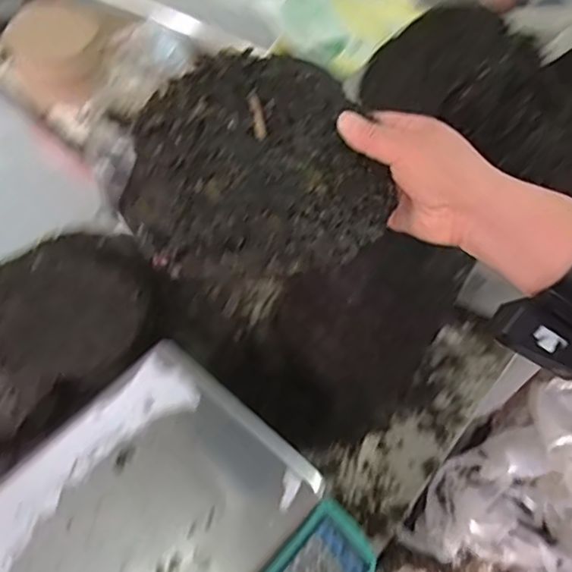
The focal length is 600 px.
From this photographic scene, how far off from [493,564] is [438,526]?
160 mm

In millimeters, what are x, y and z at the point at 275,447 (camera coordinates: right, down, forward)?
(-11, 161, 598)

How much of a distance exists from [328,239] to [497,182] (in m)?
0.12

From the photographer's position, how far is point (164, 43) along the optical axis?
3.834 ft

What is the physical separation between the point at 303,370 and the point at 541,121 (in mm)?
431

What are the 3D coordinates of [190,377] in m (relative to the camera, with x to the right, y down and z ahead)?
(-0.099, 0.095, 0.624)

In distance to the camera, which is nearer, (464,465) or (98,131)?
(98,131)

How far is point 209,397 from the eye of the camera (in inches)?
24.28

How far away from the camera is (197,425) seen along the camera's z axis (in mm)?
604

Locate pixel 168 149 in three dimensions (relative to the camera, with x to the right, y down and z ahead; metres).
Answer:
(-0.085, -0.099, 0.432)

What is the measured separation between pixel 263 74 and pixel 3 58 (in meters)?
0.84

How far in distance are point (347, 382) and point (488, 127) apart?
14.45 inches

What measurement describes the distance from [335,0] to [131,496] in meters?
1.15

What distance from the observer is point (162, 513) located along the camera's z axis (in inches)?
21.76

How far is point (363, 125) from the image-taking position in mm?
441

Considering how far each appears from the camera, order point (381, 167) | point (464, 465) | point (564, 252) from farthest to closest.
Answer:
point (464, 465) → point (381, 167) → point (564, 252)

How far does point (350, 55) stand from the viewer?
4.207 ft

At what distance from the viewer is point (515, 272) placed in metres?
0.42

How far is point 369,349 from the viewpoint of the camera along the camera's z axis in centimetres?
72.4

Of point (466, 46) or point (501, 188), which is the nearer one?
point (501, 188)

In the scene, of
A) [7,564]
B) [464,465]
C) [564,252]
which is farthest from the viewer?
[464,465]

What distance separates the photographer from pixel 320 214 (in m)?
0.41

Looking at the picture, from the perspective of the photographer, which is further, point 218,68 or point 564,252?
point 218,68
